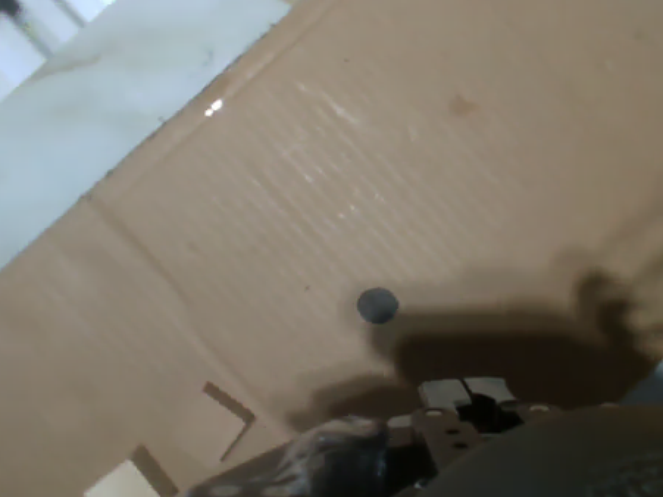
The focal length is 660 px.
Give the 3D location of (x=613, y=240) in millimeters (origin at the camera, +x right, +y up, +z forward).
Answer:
(162, 5, 380)

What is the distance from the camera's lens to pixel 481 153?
0.379 m

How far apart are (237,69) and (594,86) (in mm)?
204

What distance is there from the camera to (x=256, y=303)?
0.378m

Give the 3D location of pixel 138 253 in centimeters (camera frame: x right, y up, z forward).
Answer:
(-10.8, -0.3, 37.7)

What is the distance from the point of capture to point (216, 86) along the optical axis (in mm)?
379

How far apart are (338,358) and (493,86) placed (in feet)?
0.586

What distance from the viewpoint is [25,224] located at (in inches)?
14.91

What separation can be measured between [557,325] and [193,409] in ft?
0.698

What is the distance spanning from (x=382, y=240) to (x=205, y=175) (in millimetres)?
107

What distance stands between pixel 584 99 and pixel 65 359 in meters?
0.328

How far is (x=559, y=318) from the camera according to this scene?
380 mm

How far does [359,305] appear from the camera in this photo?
37.8 cm

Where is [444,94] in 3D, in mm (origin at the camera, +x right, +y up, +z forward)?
(65, 88, 379)

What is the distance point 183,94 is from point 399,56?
0.125 metres

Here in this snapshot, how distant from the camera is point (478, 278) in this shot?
37.9 cm

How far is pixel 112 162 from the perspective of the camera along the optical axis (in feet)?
1.246

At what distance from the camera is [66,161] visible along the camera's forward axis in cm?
38.0
